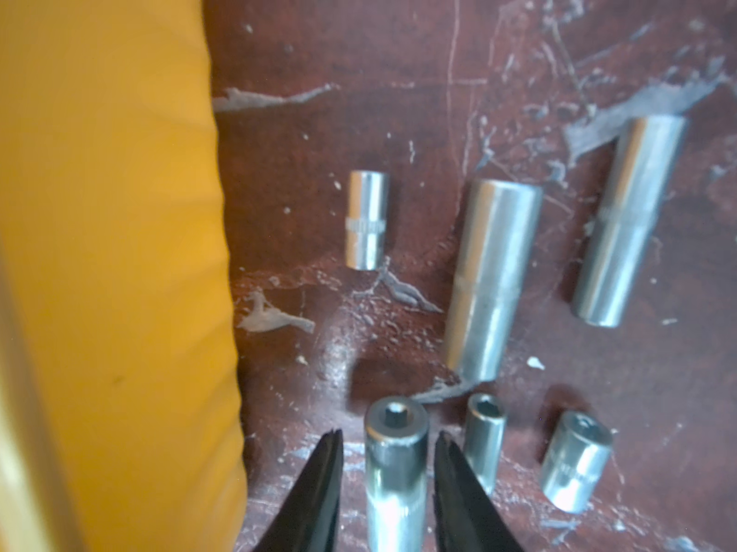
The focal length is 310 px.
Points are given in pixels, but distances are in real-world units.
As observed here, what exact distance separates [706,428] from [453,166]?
11.0cm

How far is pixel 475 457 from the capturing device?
0.095 meters

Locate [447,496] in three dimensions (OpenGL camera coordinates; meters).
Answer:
(0.019, -0.050, -0.075)

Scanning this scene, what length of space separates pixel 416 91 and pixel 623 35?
0.162 ft

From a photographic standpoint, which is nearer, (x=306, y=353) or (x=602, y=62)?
(x=602, y=62)

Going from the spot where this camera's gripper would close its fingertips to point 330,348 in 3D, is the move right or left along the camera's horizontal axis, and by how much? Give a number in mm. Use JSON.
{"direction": "left", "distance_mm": 18}

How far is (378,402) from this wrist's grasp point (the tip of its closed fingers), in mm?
13

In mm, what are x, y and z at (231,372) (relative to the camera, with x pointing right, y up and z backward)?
(-43, -28, -101)

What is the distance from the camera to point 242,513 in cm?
11.7

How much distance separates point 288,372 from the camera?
11.0cm

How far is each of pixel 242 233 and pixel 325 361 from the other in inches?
1.85

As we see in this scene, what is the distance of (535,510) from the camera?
0.362 feet

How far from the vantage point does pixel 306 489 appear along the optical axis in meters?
0.072

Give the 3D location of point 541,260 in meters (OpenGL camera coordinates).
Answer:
(0.049, 0.004, -0.086)

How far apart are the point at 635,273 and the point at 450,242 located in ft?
0.152

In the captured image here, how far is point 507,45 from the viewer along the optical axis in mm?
73

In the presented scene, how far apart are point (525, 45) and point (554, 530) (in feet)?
0.486

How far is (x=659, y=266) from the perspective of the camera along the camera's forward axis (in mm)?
81

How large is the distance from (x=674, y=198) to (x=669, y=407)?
0.200 ft

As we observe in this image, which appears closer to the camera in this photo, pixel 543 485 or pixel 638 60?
pixel 638 60

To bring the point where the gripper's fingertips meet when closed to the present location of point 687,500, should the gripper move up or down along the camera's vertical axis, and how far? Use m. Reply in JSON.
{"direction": "down", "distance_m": 0.021}

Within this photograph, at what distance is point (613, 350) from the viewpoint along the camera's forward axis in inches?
3.54

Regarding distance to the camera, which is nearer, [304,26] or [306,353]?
[304,26]

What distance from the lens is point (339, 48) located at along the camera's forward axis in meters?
0.080

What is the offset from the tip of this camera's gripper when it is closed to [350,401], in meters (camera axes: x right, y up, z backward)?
(-0.012, 0.009, -0.014)
